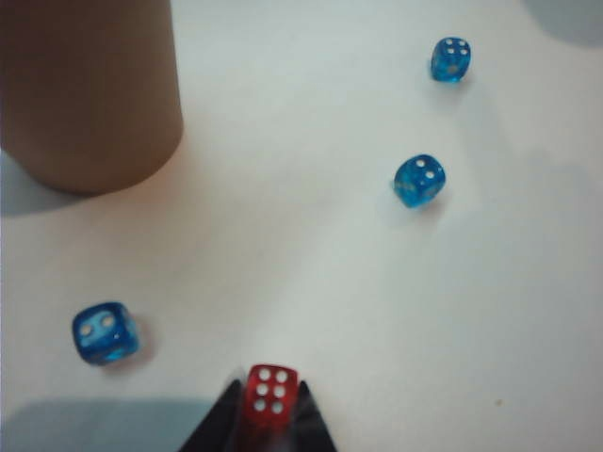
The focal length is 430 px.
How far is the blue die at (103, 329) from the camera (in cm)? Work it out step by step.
Real size ≈ 1.4 cm
Edges: (95, 305), (114, 360)
Size in pixels = sqrt((114 - 95)^2 + (360 - 305)^2) = 58 px
Distance from the camera = focal length * real size / size in pixels = 430 * 1.4 / 58 = 10.4 cm
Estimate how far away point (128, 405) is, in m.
0.104
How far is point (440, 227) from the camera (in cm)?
13.5
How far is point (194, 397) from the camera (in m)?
0.106
